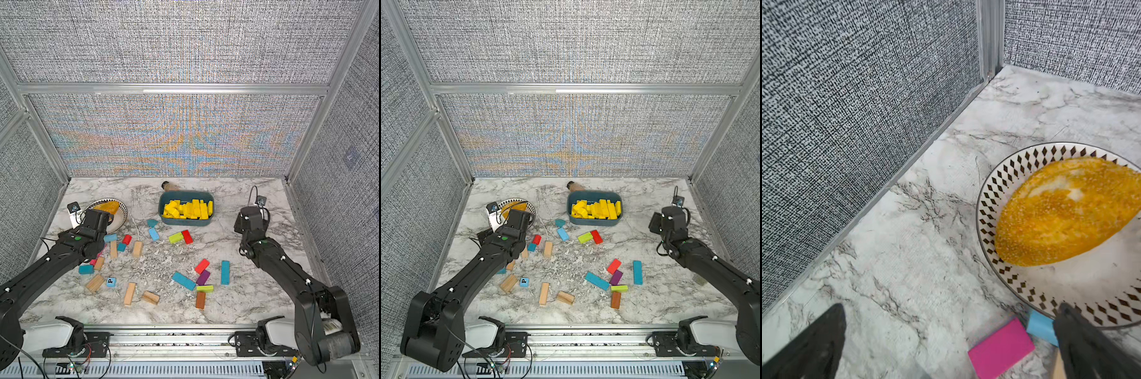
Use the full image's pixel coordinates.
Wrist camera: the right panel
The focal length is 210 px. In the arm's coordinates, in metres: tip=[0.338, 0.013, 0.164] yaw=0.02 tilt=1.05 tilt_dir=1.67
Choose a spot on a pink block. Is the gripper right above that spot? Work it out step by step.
Pink block: pixel (1000, 349)
Going straight down, the gripper lands at: (969, 328)
Offset right in the image ≈ 0.030 m
Offset up in the image ≈ -0.018 m
Image right, in the arm's axes = (cos(yaw), sin(yaw)) = (cos(0.02), sin(0.02)) = (1.000, 0.020)
Image up, in the arm's axes = (-sin(yaw), cos(yaw)) = (-0.020, 1.000)
Move = offset right · image right + offset up · image up = 0.030 · (1.000, 0.020) + (-0.018) · (-0.020, 1.000) = (0.030, -0.017) m
Target = tip + move = (0.338, 0.013) + (0.030, -0.017) = (0.368, -0.004) m
Length of the move = √(0.030² + (-0.017)²) = 0.034 m
Lined up (within 0.02 m)? 0.034 ≥ 0.02, so no
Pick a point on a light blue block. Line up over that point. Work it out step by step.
Light blue block: pixel (1039, 326)
Going straight down, the gripper lands at: (969, 328)
Offset right in the image ≈ 0.067 m
Offset up in the image ≈ 0.000 m
Image right, in the arm's axes = (cos(yaw), sin(yaw)) = (cos(0.02), sin(0.02)) = (1.000, 0.020)
Image up, in the arm's axes = (-sin(yaw), cos(yaw)) = (-0.020, 1.000)
Move = offset right · image right + offset up · image up = 0.067 · (1.000, 0.020) + 0.000 · (-0.020, 1.000) = (0.067, 0.001) m
Target = tip + move = (0.338, 0.013) + (0.067, 0.001) = (0.405, 0.014) m
Length of the move = √(0.067² + 0.001²) = 0.067 m
Lined up already (within 0.02 m)? 0.067 ≥ 0.02, so no
